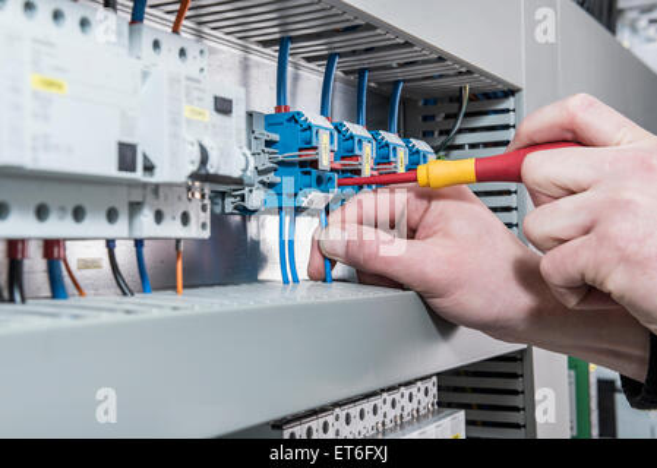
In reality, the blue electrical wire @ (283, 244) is 0.004 metres wide.
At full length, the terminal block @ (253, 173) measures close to 0.063 metres.
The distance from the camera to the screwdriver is 0.619 metres.
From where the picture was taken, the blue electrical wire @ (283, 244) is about 0.681 metres away.
